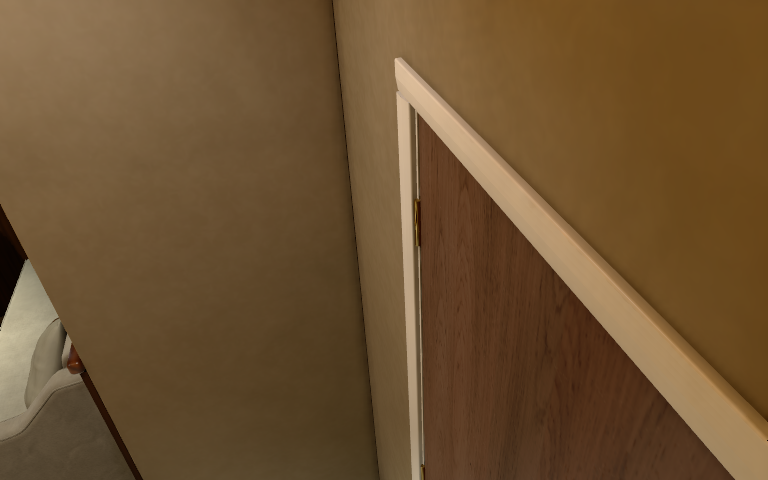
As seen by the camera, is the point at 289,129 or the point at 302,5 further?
the point at 289,129

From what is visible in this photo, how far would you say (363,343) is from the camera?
1879 mm

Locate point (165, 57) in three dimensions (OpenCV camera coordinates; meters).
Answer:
(-0.468, -0.391, 1.233)

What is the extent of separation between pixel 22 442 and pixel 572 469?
2066 millimetres

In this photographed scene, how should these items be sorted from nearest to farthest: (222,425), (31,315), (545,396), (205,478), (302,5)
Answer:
1. (545,396)
2. (302,5)
3. (222,425)
4. (205,478)
5. (31,315)

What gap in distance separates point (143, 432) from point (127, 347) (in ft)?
1.206

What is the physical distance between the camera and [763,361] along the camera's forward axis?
314mm

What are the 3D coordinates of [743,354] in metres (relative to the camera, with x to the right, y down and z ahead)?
(0.204, 0.065, 0.326)

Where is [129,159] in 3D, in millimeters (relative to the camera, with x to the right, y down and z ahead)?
(-589, -186, 1332)

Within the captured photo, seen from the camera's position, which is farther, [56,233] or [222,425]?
[222,425]

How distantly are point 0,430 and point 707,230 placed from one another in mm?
2335

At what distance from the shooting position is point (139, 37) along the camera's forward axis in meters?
1.197

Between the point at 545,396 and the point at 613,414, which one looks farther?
the point at 545,396

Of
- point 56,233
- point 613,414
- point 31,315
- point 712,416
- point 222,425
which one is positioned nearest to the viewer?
point 712,416

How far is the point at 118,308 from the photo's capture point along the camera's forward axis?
5.072 ft

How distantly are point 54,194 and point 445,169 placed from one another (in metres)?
1.006

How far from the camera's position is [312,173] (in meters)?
1.484

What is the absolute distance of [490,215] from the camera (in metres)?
0.661

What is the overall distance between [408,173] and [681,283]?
590 mm

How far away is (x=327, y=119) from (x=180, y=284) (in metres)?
0.603

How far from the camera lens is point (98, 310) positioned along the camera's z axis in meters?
1.532

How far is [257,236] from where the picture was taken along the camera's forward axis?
1.543m

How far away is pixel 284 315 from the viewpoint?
1720 millimetres
